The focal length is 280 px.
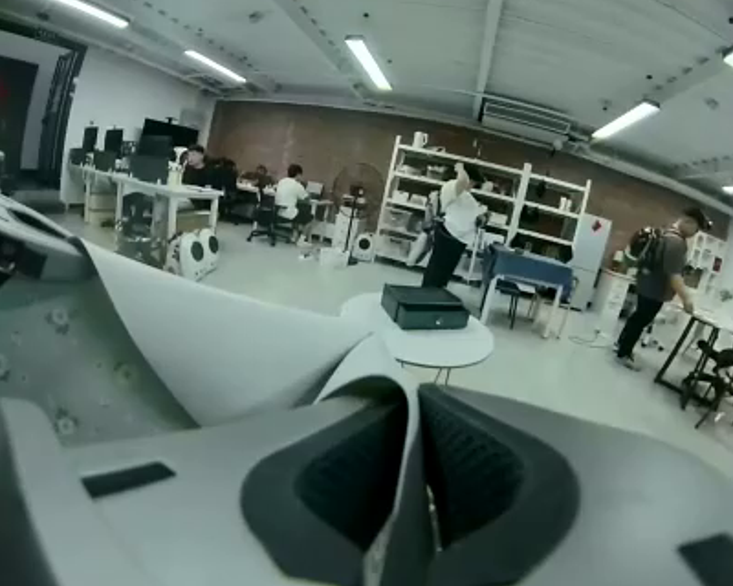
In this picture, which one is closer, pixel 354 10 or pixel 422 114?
pixel 354 10

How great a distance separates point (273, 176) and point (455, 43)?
3867 millimetres

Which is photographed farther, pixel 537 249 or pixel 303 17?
pixel 537 249

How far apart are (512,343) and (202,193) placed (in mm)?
3313

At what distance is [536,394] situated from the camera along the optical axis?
65.68 inches

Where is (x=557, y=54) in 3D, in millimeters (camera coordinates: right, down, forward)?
(1797, -2310, 1659)

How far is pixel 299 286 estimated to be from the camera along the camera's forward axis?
2.904 meters

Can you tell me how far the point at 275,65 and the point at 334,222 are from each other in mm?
2912

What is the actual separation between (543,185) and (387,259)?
2.746 metres

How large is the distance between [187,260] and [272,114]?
393.0cm

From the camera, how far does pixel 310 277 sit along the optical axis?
3.202m

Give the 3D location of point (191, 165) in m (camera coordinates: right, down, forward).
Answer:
(-2.162, -1.433, 2.923)

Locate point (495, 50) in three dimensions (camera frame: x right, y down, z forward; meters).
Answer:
(1.273, -2.535, 2.007)

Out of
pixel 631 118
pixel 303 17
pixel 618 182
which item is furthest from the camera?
pixel 618 182

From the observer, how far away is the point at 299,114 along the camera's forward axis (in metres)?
4.434

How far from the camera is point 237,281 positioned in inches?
106.12

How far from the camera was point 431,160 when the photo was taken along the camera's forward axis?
3.949 metres

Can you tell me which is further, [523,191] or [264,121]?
[264,121]

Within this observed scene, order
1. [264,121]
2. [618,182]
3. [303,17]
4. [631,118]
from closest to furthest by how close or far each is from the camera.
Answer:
[631,118]
[303,17]
[618,182]
[264,121]

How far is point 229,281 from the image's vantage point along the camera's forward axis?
263.8 cm

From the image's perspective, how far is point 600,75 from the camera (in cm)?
166.7

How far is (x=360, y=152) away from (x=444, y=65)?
6.661 ft

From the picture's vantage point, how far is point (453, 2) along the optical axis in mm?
1502
